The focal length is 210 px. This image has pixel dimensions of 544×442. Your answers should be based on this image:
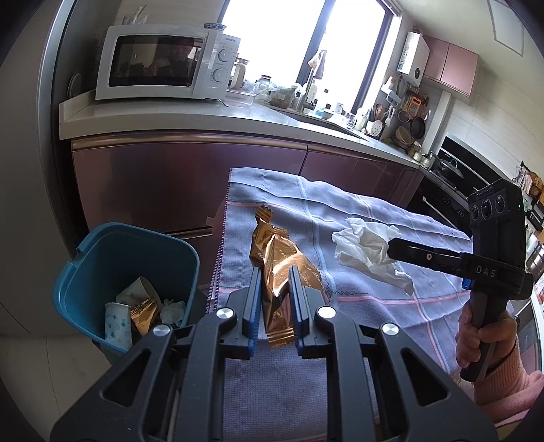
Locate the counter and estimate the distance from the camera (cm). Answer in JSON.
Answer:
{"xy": [190, 117], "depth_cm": 42.8}

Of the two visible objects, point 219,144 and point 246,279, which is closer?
point 246,279

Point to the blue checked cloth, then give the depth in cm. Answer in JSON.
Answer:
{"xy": [335, 207], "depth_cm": 39.6}

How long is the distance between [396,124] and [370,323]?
7.384ft

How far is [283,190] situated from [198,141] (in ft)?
0.879

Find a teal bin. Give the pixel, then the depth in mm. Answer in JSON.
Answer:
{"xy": [112, 248], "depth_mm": 273}

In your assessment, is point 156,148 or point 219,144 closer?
point 156,148

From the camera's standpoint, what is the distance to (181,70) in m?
0.470

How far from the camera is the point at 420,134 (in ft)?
5.543

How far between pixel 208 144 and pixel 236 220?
0.308m

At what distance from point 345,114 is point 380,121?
36.4cm

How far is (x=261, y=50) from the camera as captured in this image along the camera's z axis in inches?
36.64

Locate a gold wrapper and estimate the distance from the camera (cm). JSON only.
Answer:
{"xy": [276, 261], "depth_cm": 13.3}

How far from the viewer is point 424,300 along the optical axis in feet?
0.860

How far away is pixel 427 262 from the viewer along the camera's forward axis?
136mm

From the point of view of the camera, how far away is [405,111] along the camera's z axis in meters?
1.660

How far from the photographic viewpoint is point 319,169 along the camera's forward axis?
78.6 centimetres

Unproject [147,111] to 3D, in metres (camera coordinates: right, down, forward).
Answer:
(-0.298, -0.253, 0.375)

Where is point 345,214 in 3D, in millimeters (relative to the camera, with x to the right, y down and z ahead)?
(142, -11, 396)

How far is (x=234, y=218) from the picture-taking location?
11.31 inches

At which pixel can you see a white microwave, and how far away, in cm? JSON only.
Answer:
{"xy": [163, 64], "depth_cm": 43.0}

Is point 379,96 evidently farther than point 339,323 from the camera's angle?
Yes

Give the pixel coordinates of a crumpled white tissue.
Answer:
(172, 311)
